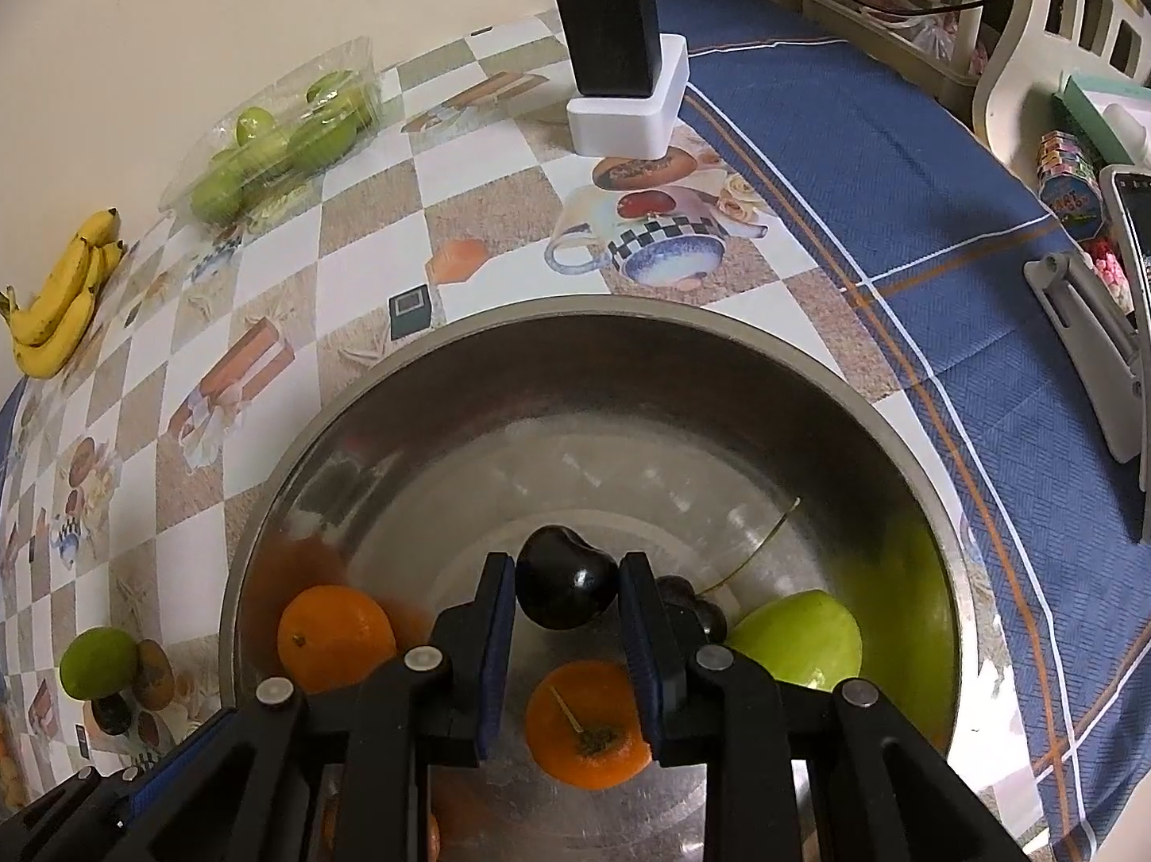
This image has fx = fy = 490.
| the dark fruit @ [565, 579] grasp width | 2.6 centimetres |
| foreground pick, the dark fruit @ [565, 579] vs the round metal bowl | The dark fruit |
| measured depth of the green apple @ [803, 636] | 10.1 centimetres |
